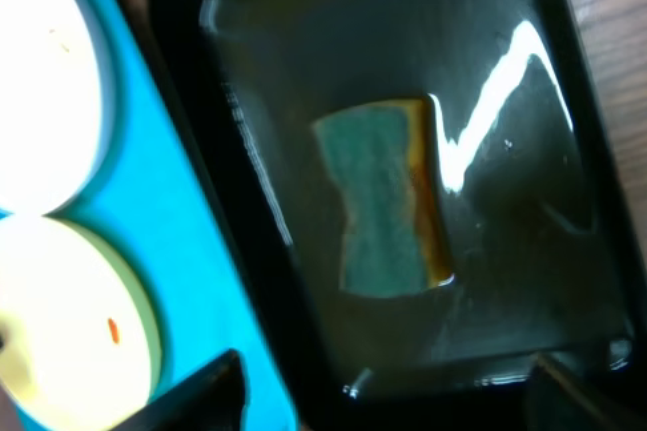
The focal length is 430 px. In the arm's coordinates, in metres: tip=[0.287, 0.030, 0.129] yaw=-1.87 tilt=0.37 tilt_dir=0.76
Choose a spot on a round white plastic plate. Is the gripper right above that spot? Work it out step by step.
Round white plastic plate: at (52, 285)
Going straight down, the gripper lands at: (472, 221)
Gap right in the picture ≈ -0.329 m
Gap up in the picture ≈ -0.084 m
Picture right, in the arm's axes = (cos(yaw), sin(yaw)) = (cos(-1.87), sin(-1.87)) = (-0.295, -0.956)
Picture up, in the arm's axes = (-sin(yaw), cos(yaw)) = (0.956, -0.295)
Move = gap right × picture right + gap up × picture up = -0.329 × (-0.295, -0.956) + (-0.084) × (0.956, -0.295) = (0.017, 0.339) m
Target = tip + move = (0.287, 0.030) + (0.017, 0.339) = (0.304, 0.369) m
Length of the move = √(0.017² + 0.339²) = 0.339 m
Lined up (within 0.02 m)? 0.339 ≥ 0.02, so no
